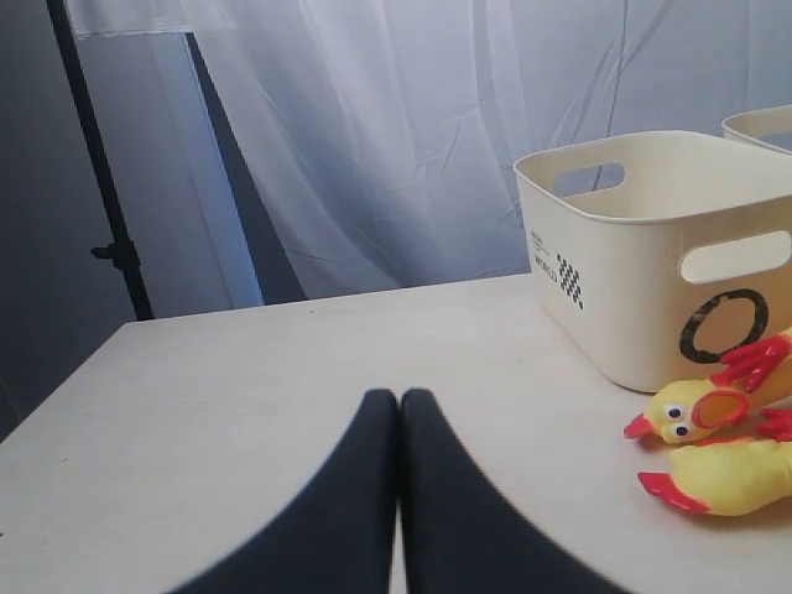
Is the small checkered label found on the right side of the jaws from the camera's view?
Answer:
Yes.
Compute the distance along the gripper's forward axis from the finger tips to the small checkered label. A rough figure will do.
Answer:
Roughly 354 millimetres.
